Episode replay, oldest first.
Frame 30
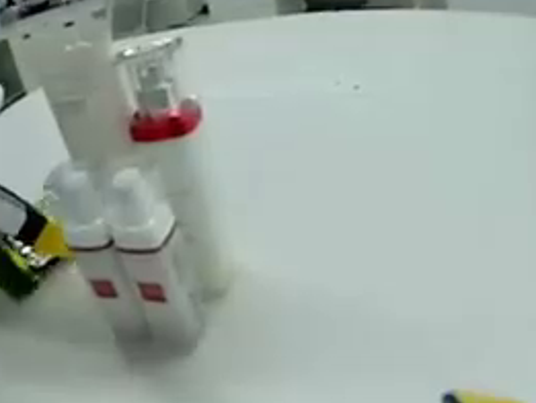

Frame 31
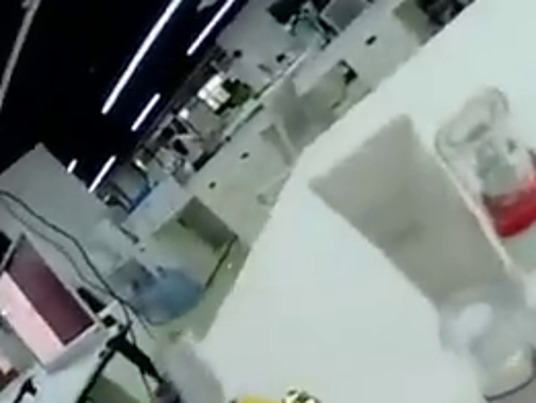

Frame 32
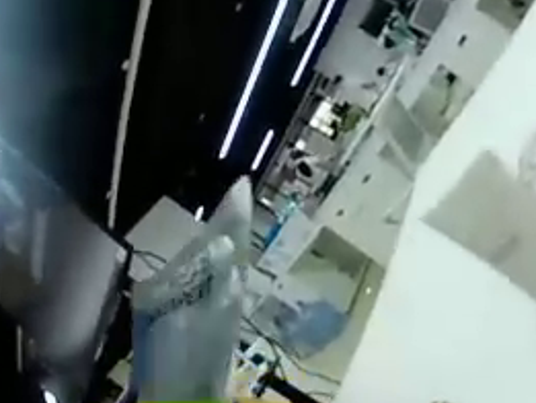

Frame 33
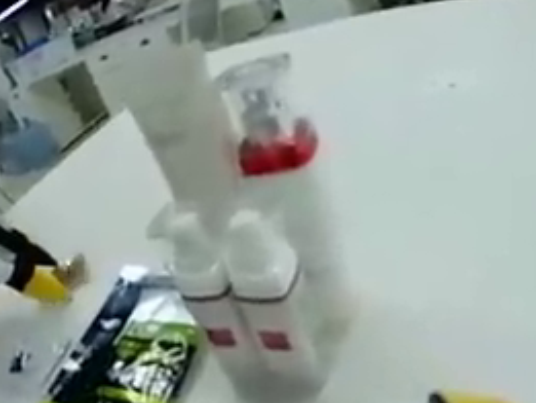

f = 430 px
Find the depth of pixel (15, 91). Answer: Roughly 323.8 cm.
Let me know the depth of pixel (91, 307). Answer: 35.7 cm or so.
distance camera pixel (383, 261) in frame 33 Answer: Close to 30.2 cm.
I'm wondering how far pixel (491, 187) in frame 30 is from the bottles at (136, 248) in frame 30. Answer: I'd say 30.3 cm.
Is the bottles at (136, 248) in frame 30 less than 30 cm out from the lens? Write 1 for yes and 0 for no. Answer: 1
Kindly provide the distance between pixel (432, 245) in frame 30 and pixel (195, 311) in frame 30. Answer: It comes to 17.5 cm.
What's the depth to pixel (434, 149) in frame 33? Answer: Around 40.5 cm.
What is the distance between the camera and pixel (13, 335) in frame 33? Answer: About 35.2 cm.
